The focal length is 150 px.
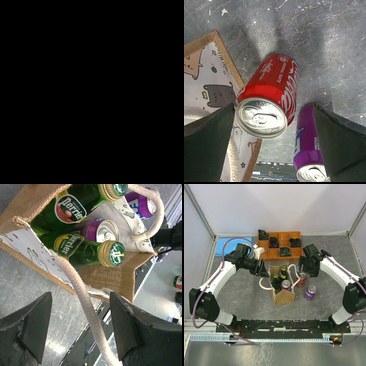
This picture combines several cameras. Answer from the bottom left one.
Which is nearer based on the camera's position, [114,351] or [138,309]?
[138,309]

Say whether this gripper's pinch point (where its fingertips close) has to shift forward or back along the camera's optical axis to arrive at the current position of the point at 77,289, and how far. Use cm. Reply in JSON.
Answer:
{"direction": "back", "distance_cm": 1.9}

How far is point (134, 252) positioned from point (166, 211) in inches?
16.79

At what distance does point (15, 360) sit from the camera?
0.222ft

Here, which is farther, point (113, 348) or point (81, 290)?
point (113, 348)

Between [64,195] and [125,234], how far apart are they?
0.454 ft

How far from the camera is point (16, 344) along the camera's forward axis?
66 millimetres

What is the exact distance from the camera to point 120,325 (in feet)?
0.35

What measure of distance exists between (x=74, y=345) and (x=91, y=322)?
11.53 inches

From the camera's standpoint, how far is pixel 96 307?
1.355 ft

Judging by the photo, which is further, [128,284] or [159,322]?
[128,284]

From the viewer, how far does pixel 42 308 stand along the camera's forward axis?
11.0 centimetres

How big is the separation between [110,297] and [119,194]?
10.0 centimetres

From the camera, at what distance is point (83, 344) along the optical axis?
0.40 meters

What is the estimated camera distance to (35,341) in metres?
0.09

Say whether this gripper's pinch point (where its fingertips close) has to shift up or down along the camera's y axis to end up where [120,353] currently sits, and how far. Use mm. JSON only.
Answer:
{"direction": "down", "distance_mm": 37}

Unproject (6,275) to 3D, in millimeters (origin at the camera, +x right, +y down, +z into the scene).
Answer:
(-150, 0, 253)

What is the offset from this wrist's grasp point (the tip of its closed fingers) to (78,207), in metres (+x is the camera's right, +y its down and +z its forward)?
(-0.004, -0.100, 0.028)

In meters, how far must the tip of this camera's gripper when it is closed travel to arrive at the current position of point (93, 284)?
0.15

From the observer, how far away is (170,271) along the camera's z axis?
2.246ft

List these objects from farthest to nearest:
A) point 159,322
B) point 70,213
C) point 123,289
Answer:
point 123,289 → point 70,213 → point 159,322

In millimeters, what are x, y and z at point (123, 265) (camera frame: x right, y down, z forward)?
(59, -17, 270)

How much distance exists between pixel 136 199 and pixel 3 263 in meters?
0.29

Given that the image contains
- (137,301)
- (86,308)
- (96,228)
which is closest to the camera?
(86,308)

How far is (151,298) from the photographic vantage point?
606 millimetres

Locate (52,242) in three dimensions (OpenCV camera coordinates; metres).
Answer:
(-0.056, -0.048, 0.212)
